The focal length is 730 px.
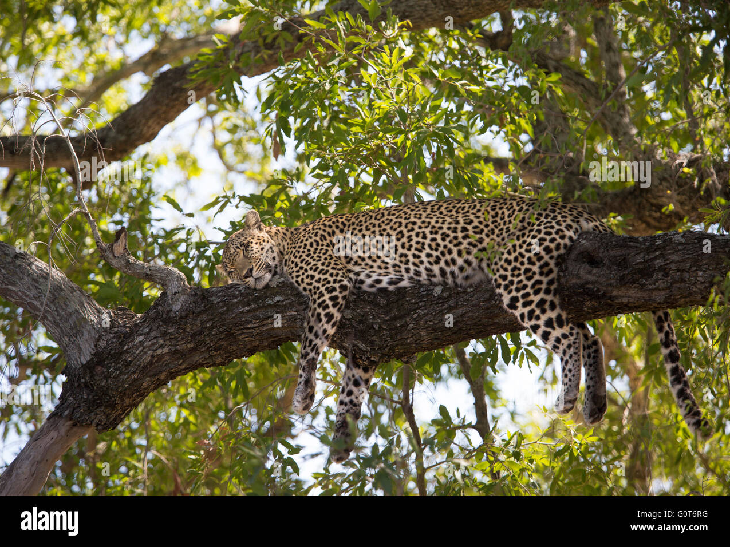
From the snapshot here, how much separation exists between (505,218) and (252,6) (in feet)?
14.1

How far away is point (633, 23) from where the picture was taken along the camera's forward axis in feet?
22.4

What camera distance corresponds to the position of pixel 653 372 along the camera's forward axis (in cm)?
734

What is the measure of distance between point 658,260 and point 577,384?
1239 millimetres

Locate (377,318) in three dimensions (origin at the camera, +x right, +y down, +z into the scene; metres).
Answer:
(0.10, 0.40, 6.36)

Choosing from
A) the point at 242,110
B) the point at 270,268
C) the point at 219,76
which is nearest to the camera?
the point at 270,268

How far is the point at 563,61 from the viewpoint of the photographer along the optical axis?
12.2 meters

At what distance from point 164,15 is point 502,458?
11.8 metres

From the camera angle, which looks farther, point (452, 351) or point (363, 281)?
point (452, 351)

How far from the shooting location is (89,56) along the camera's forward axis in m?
14.6

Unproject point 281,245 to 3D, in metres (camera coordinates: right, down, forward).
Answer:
(-0.88, -0.30, 7.72)

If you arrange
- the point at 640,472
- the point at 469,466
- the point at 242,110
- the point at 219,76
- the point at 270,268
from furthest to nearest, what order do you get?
the point at 242,110
the point at 640,472
the point at 219,76
the point at 270,268
the point at 469,466

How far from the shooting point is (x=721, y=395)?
6398 millimetres

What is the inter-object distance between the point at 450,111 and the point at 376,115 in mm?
810

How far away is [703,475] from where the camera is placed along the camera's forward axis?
21.8 ft

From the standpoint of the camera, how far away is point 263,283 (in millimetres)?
6800

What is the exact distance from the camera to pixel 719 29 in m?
4.48

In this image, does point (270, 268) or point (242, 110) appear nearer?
point (270, 268)

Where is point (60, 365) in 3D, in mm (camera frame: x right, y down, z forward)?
(-3551, 1073, 8543)

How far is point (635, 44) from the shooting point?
726 centimetres

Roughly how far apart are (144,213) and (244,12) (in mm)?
3191

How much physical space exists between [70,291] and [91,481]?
5275 millimetres
